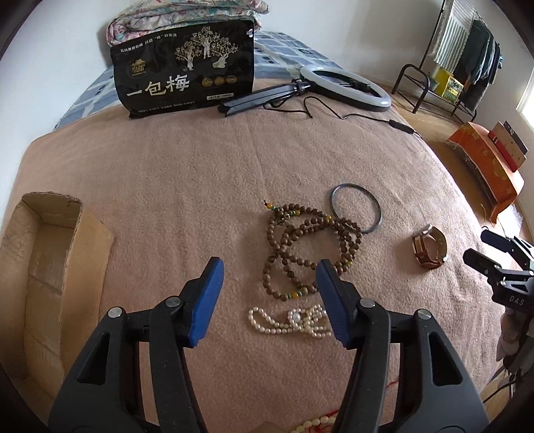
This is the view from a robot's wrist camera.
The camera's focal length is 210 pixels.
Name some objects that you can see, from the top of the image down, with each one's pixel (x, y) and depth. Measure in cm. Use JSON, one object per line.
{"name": "black food bag", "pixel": [195, 66], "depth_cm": 25.2}
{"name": "brown bead necklace", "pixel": [349, 233], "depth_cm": 21.0}
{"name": "brown wristwatch", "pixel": [422, 253], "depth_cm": 19.1}
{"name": "pearl necklace", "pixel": [304, 320], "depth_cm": 15.7}

